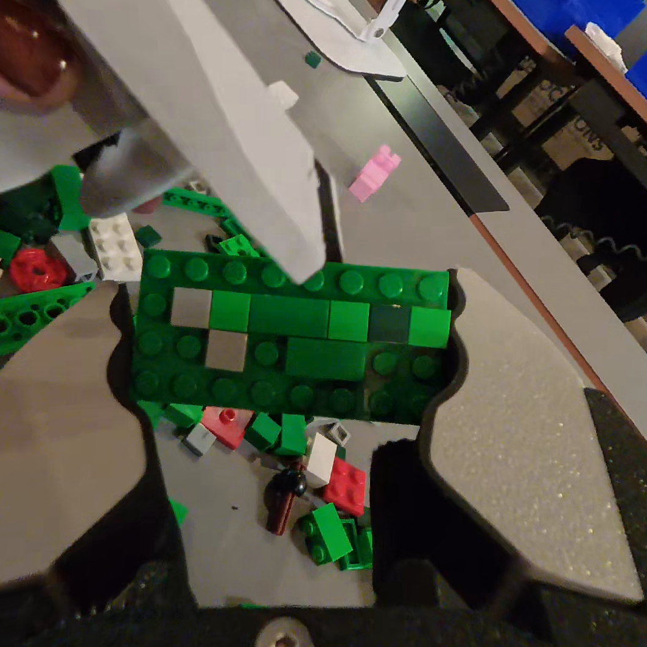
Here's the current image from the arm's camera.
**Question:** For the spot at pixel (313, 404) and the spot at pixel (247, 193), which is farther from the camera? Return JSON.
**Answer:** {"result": "spot at pixel (313, 404)"}

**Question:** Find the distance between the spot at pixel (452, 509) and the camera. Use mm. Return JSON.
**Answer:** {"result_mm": 70}

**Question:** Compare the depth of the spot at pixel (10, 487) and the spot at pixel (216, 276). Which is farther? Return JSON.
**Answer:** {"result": "spot at pixel (216, 276)"}

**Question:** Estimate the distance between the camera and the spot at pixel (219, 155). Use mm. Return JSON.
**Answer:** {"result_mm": 72}

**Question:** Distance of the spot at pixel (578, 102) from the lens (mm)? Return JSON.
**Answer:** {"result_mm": 1472}

